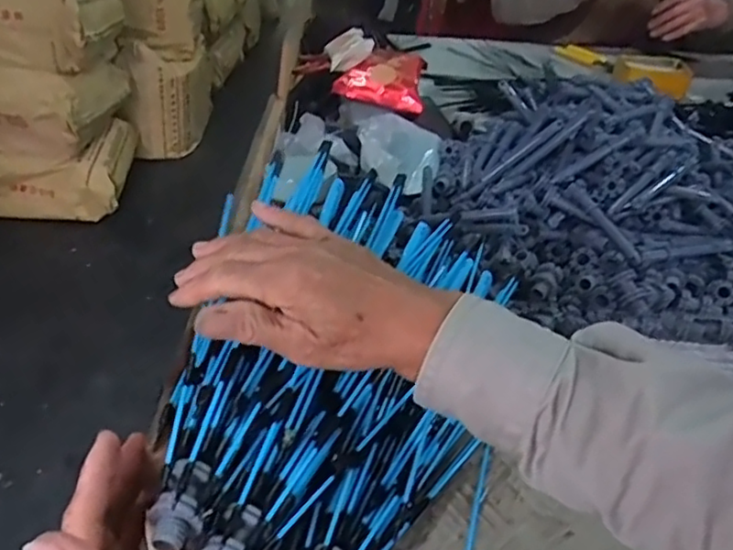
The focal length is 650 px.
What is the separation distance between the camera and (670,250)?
61.7 centimetres

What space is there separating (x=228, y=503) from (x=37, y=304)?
1528 millimetres

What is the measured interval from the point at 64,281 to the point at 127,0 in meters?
1.002

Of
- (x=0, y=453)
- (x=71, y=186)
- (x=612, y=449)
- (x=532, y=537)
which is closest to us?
(x=612, y=449)

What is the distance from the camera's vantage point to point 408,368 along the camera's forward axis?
326 mm

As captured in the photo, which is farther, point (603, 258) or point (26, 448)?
point (26, 448)

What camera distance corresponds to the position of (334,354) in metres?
0.326

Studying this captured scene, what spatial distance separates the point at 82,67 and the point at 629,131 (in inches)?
62.30

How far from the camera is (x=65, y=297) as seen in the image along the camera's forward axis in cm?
165.6

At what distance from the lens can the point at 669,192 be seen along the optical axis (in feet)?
2.091

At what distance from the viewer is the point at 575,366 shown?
30.8 centimetres

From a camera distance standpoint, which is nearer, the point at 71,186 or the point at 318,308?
the point at 318,308

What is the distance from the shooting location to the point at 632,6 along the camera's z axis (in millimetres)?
1216

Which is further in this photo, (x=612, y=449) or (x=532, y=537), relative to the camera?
(x=532, y=537)

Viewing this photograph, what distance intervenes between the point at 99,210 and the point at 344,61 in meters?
1.317

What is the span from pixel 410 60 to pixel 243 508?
73.0 cm

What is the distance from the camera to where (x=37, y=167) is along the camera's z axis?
181.4 cm

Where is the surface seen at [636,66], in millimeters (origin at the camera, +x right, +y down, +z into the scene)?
(407, -315, 1007)

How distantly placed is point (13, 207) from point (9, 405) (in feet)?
2.518

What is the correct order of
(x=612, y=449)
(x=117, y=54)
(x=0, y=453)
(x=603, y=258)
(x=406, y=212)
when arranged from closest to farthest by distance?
(x=612, y=449), (x=603, y=258), (x=406, y=212), (x=0, y=453), (x=117, y=54)

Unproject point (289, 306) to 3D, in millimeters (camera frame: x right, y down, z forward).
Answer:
(-39, 16, 326)

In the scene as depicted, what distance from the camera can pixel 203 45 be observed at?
96.03 inches

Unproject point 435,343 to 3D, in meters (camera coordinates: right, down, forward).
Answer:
(0.033, 0.033, 0.319)
